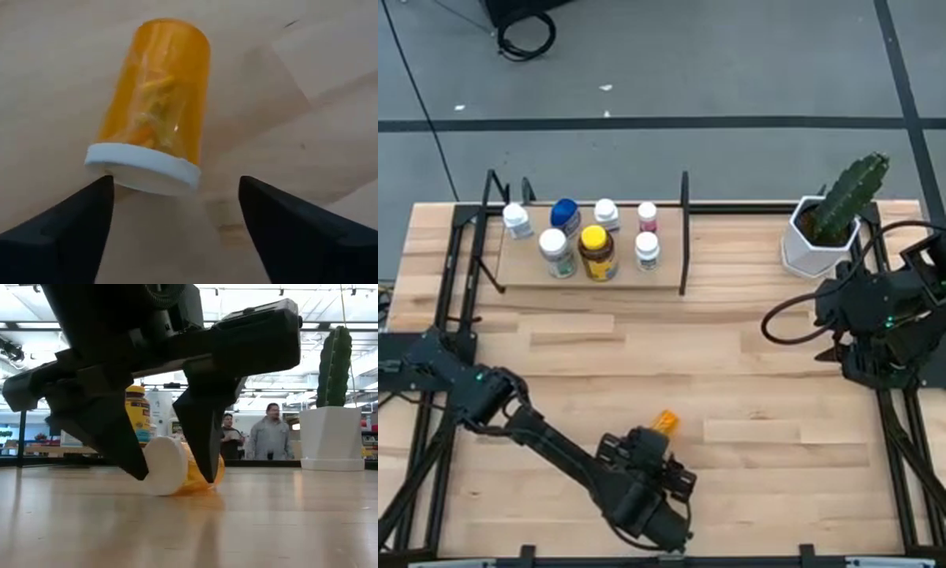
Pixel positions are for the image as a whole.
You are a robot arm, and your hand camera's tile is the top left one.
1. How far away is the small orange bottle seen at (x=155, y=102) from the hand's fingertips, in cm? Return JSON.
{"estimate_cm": 3.9}
